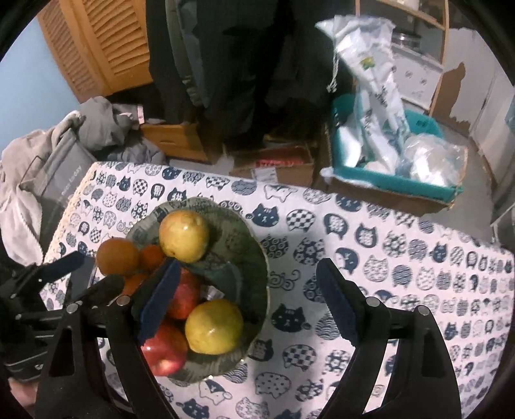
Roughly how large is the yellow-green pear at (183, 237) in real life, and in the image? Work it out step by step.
Actual size ~ 6.6 cm
Edge pixels: (182, 262), (186, 210)
Size in pixels = sqrt((186 - 182)**2 + (262 - 210)**2) = 52 px
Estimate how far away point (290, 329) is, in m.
0.20
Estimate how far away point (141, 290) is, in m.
0.08
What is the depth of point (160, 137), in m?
0.77
